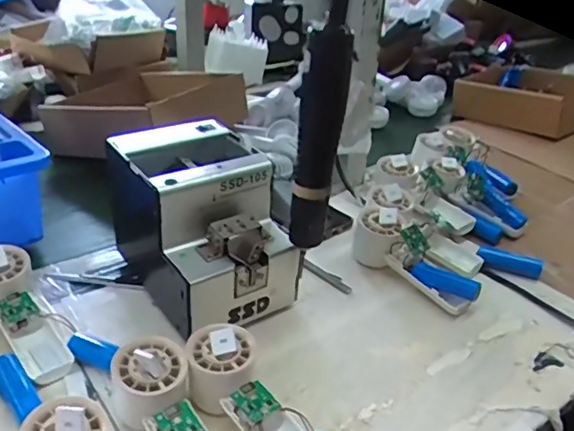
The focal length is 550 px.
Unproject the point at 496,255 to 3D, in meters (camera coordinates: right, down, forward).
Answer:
(0.247, 0.047, 0.648)

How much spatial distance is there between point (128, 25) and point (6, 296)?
0.74m

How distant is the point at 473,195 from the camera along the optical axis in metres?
0.72

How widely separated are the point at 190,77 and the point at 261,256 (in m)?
0.59

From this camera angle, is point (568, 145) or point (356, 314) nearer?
point (356, 314)

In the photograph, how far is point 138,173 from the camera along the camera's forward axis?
51.1 cm

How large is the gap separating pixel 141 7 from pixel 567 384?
1092mm

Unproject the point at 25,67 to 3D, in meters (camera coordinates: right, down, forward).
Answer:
(-0.486, -0.275, 1.022)

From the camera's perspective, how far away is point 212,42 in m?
1.22

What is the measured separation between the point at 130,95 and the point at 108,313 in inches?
22.14

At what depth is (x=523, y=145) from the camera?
96.0 centimetres

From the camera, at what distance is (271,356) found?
0.50 meters

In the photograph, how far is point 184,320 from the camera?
501mm

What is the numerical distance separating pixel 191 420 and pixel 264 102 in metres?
0.69

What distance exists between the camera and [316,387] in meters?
0.49

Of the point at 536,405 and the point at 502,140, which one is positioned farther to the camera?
the point at 502,140

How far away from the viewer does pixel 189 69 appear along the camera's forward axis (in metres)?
1.10

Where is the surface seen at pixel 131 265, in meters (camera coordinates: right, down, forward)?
(-0.168, 0.054, 0.597)

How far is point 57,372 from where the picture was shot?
1.560ft

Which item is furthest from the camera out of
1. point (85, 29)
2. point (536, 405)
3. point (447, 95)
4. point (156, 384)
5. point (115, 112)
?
point (447, 95)

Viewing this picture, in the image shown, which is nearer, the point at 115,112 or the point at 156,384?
the point at 156,384

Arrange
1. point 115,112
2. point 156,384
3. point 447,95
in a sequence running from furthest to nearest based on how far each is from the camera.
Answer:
1. point 447,95
2. point 115,112
3. point 156,384

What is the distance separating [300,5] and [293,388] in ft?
3.69
